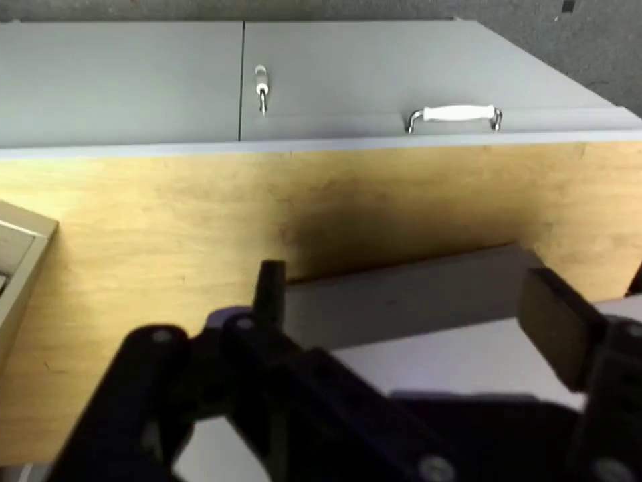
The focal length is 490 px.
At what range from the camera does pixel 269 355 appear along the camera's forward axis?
0.10 meters

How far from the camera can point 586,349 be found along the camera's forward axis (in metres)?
0.13

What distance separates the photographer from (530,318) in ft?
0.51

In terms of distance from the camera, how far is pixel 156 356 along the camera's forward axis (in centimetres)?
10.2

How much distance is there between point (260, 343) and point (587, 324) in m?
0.08

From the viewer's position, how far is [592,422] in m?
0.08

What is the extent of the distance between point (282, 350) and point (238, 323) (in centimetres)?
1.7

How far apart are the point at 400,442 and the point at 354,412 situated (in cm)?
1.2

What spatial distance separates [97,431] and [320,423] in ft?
0.12

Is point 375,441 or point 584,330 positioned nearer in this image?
point 375,441

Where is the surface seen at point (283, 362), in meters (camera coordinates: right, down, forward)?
(-0.007, 0.024, 0.096)

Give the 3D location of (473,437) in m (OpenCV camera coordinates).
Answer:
(0.026, 0.034, 0.086)

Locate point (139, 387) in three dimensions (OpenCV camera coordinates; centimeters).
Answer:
(-3.5, 2.8, 9.3)

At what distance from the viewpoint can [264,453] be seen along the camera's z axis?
10.6 centimetres

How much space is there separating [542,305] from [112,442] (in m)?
0.12

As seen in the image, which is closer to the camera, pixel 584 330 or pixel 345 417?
pixel 345 417

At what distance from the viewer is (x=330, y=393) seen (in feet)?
0.28

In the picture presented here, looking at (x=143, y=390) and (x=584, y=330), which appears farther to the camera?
(x=584, y=330)

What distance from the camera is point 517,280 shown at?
1.984 feet

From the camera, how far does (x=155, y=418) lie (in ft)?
0.28

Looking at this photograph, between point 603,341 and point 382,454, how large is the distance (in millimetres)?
75
